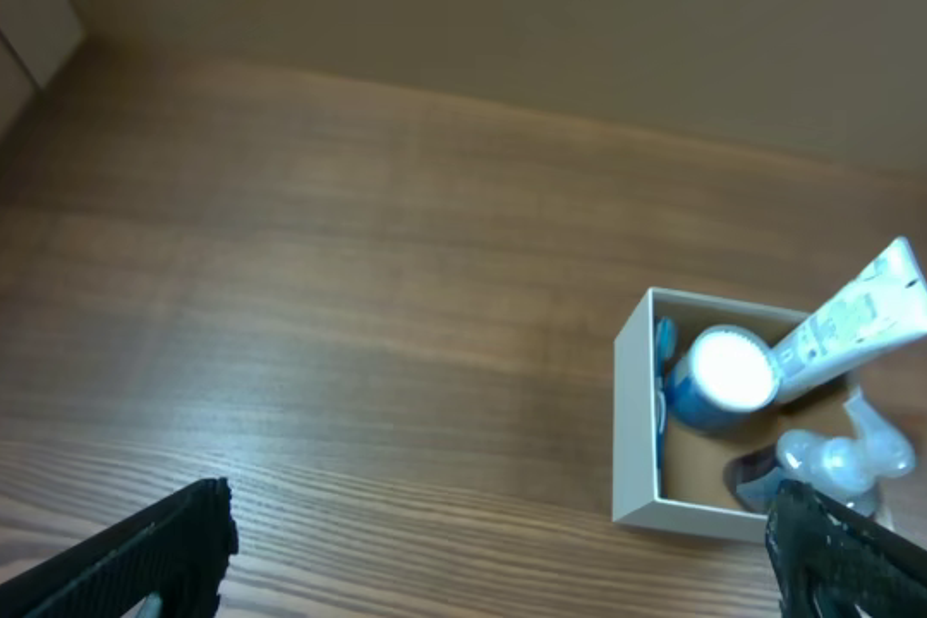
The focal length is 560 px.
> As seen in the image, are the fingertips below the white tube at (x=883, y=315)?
yep
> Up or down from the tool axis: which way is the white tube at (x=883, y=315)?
down
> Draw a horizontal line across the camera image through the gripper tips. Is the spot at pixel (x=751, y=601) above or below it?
below
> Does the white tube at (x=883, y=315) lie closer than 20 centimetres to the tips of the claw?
nope
